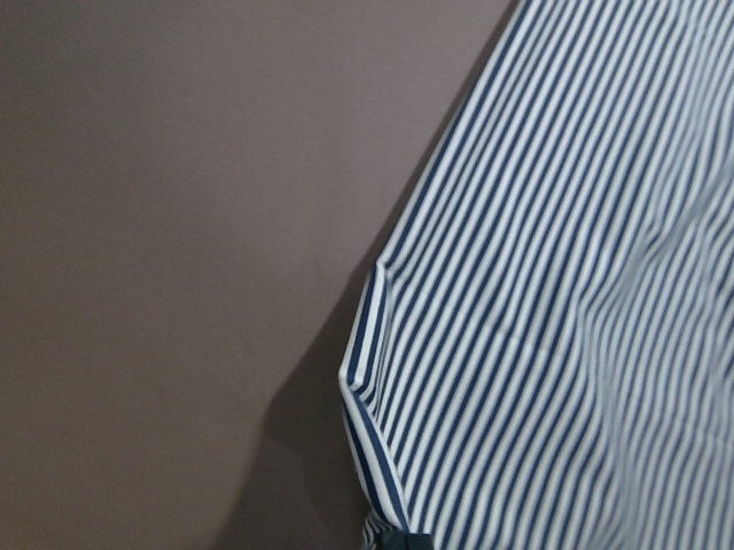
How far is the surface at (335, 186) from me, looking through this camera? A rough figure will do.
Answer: 215 mm
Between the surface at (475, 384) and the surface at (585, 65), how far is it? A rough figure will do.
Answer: 156 mm
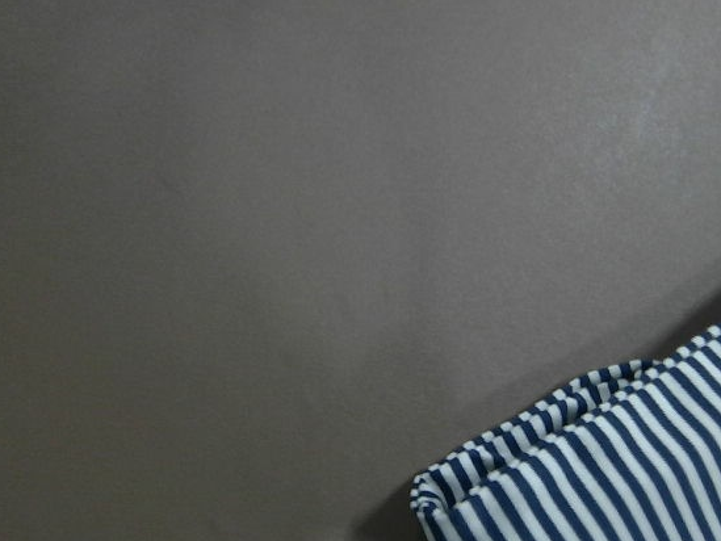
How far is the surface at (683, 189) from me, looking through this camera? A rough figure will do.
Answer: 201 mm
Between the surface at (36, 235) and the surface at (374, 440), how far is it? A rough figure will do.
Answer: 109 mm
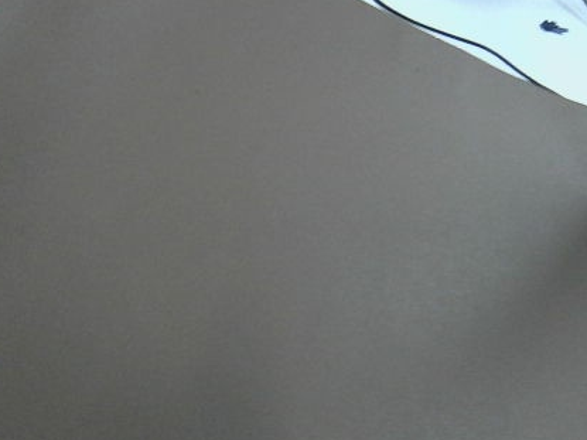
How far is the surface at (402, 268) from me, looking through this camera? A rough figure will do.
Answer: 282 mm
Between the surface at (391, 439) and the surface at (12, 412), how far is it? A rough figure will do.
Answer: 129 mm
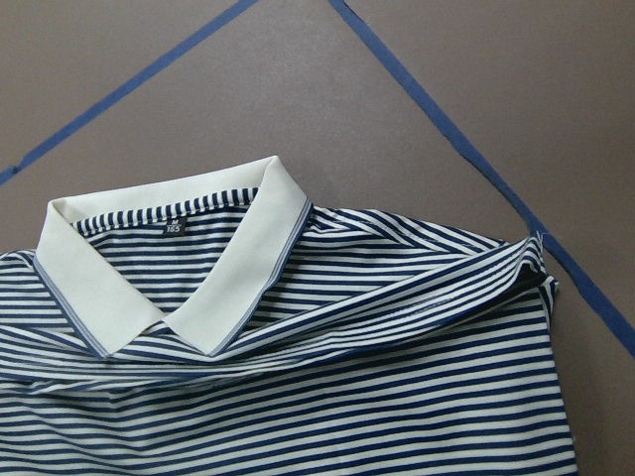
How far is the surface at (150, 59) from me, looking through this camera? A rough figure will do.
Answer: 349 mm
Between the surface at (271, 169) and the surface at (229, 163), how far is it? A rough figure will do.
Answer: 33 mm
